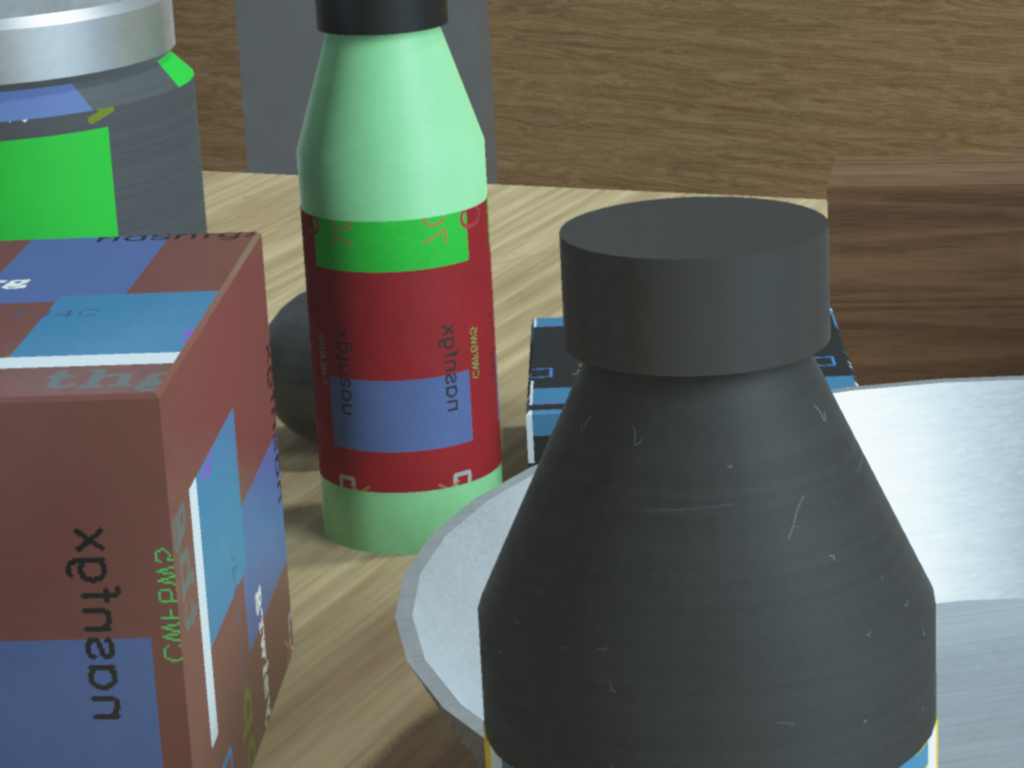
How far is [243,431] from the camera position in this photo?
0.519 meters

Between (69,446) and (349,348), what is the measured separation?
0.591 feet

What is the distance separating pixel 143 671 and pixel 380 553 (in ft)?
0.590

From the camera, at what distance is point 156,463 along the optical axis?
1.452 feet

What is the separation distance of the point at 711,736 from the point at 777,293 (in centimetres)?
4.8

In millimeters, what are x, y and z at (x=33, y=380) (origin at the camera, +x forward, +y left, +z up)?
(450, 80, 1)

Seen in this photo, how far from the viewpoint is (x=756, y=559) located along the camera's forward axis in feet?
0.956

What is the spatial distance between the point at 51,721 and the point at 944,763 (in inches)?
6.38

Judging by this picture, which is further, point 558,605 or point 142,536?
point 142,536

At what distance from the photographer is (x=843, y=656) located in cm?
29.3

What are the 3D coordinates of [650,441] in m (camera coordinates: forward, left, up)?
(0.294, -0.015, -0.006)

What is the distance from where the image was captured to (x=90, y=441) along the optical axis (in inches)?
17.41

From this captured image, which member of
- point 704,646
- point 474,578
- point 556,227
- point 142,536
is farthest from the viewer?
point 556,227

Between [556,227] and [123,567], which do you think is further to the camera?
[556,227]

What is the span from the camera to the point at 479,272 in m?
0.622

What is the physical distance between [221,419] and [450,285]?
0.422ft

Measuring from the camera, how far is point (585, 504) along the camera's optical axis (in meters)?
0.298

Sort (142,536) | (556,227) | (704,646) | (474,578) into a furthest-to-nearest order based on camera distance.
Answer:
(556,227), (474,578), (142,536), (704,646)

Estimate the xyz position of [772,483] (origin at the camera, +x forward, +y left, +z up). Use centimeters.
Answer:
(29.3, -2.8, -1.1)

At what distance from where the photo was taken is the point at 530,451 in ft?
2.082

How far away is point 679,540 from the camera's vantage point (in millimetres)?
292

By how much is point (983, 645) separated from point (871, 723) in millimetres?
259

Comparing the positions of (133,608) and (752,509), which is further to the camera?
(133,608)
